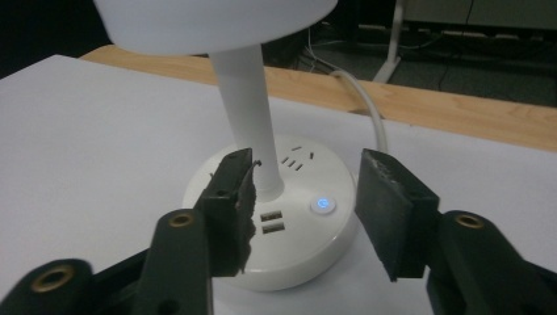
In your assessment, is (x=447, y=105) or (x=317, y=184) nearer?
(x=317, y=184)

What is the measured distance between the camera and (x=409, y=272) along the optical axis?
0.075 metres

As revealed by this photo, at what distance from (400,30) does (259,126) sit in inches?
64.73

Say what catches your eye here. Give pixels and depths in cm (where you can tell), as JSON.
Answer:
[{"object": "slim stem", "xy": [252, 125], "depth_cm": 14.6}, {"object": "small button", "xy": [322, 204], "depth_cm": 17.7}, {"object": "white cord", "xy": [377, 121]}]

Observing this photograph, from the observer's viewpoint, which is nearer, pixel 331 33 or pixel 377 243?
pixel 377 243

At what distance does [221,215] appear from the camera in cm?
7.3

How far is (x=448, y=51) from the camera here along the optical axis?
1703mm

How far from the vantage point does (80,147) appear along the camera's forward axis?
30.0 centimetres

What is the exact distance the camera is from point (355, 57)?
5.796ft

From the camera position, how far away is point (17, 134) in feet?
1.089

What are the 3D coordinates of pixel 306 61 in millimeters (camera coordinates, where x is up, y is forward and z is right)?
(596, 1767, 178)

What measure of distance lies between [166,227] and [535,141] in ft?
1.104

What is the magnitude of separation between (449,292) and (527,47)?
220.5 centimetres

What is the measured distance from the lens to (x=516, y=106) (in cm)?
30.4

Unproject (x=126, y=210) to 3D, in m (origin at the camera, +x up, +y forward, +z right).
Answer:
(-0.044, 0.231, -0.123)

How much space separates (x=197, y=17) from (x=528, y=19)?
187.8cm

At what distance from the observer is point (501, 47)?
166.6cm
